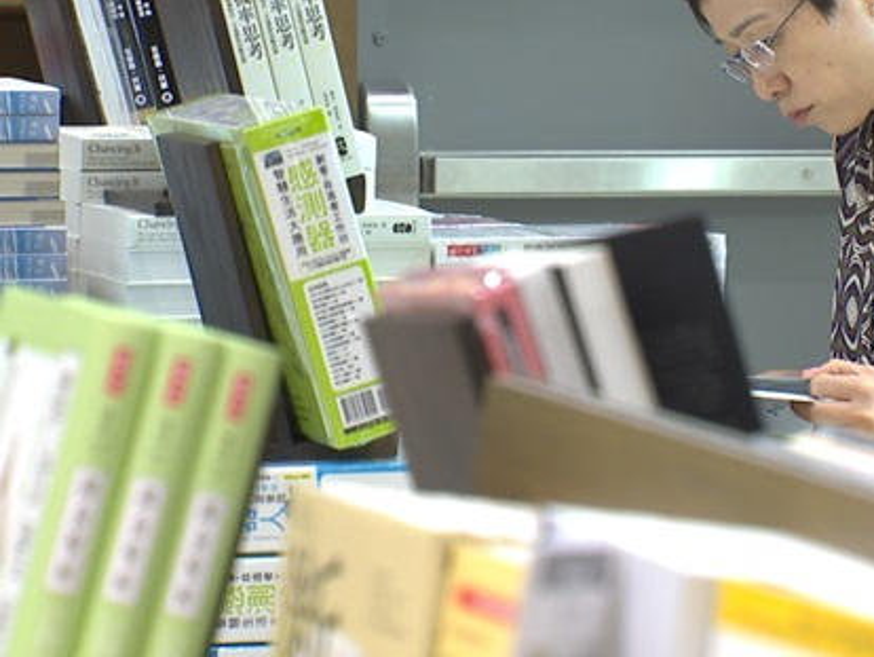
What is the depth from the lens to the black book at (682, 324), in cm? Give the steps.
Edge pixels: (681, 217), (746, 433)
True size across the line of sight ≈ 11.0 cm
Size in the image = √((746 - 681)² + (433 - 217)²) = 226 px
Focal length ≈ 9160 px
Depth = focal length · true size / size in the image = 9160 · 11.0 / 226 = 445.8 cm
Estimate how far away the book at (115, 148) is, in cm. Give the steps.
Edge pixels: (58, 148), (157, 148)
True size across the line of sight ≈ 6.5 cm
Size in the image = 157 - 58 = 99 px
Depth = focal length · true size / size in the image = 9160 · 6.5 / 99 = 601.4 cm
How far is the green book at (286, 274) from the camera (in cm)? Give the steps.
Edge pixels: (219, 94), (389, 436)
True size across the line of sight ≈ 23.9 cm
Size in the image = √((389 - 219)² + (436 - 94)²) = 382 px
Depth = focal length · true size / size in the image = 9160 · 23.9 / 382 = 573.1 cm
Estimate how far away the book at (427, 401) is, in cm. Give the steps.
Edge pixels: (414, 309), (472, 492)
True size across the line of sight ≈ 8.7 cm
Size in the image = √((472 - 414)² + (492 - 309)²) = 192 px
Depth = focal length · true size / size in the image = 9160 · 8.7 / 192 = 415.1 cm
